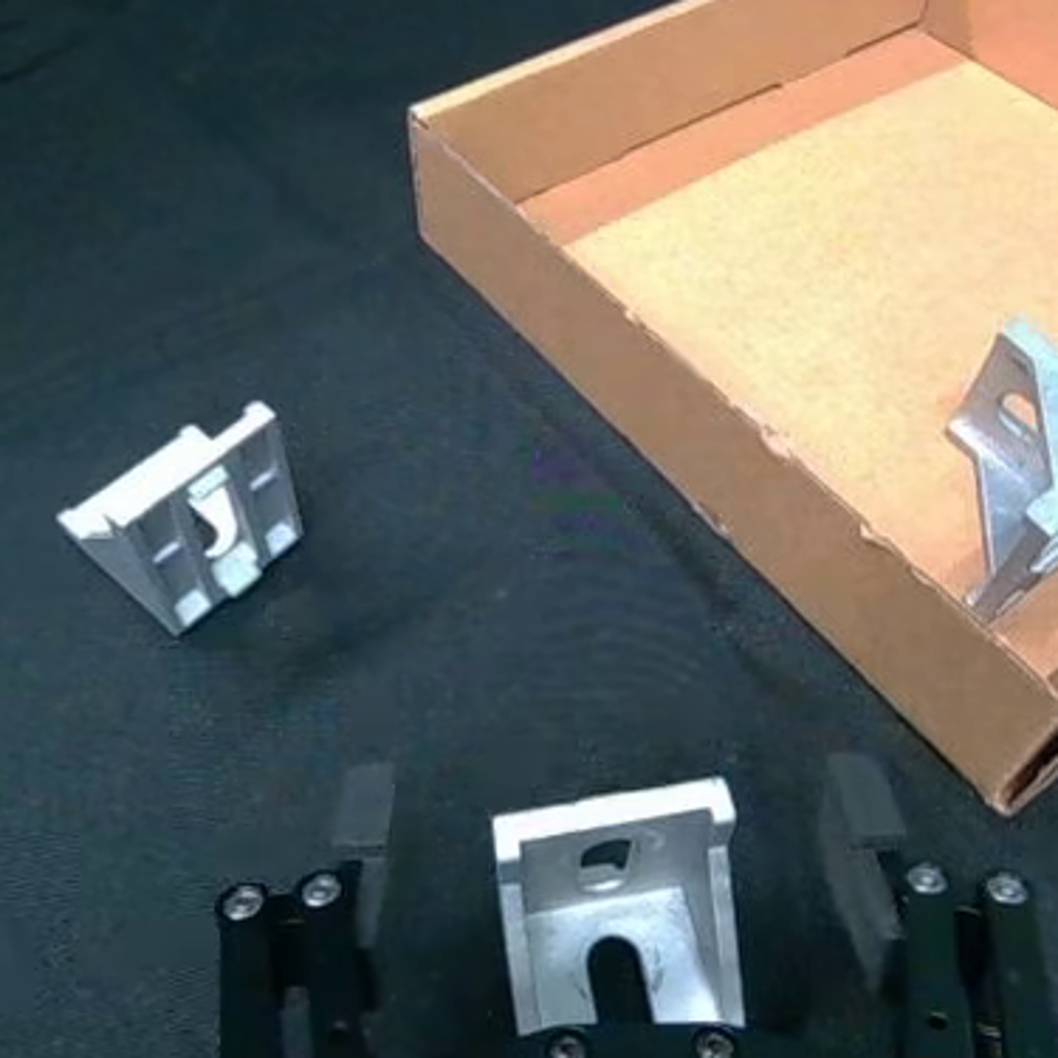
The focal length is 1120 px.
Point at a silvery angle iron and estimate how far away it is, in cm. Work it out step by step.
Position in the image: (613, 926)
Endpoints: (502, 913), (736, 900)
Size in pixels = √((736 − 502)² + (913 − 900)²) = 234 px
Real size ≈ 3.6 cm
Depth = focal length × real size / size in pixels = 1120 × 3.6 / 234 = 17.2 cm
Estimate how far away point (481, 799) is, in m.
0.203
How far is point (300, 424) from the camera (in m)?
0.259
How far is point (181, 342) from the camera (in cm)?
27.6
